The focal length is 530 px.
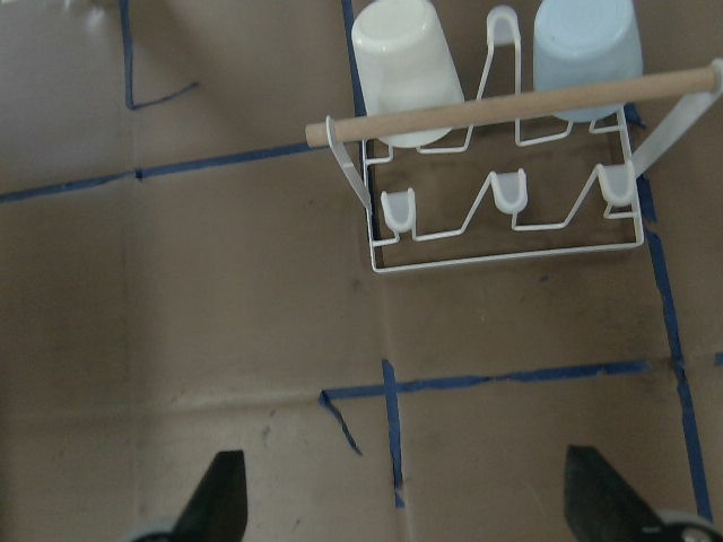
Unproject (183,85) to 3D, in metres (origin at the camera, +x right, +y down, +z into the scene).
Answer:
(-0.186, -0.192, 0.542)

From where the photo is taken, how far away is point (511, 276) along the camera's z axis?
462 mm

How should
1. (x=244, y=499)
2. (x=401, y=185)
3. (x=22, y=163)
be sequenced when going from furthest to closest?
(x=22, y=163)
(x=401, y=185)
(x=244, y=499)

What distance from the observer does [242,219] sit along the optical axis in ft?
1.677

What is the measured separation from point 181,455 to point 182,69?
386 millimetres

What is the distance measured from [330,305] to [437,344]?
0.104 metres

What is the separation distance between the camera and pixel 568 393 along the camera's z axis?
1.446 feet

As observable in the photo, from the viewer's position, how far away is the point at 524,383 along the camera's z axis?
17.64 inches

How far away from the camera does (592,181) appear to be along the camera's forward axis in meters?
0.446

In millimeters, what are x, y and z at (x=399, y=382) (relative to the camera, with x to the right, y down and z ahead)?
(31, 99, 466)

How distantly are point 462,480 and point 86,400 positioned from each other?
0.366 metres

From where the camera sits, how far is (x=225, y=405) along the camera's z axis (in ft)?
1.608

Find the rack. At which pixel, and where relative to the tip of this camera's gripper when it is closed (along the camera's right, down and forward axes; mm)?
(507, 255), offset (114, -71, 300)

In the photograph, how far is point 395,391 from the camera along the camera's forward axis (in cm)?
46.6

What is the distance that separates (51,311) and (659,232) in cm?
58.0

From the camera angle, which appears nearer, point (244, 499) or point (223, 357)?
point (244, 499)

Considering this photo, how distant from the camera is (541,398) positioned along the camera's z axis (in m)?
0.444

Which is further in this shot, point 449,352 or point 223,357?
point 223,357
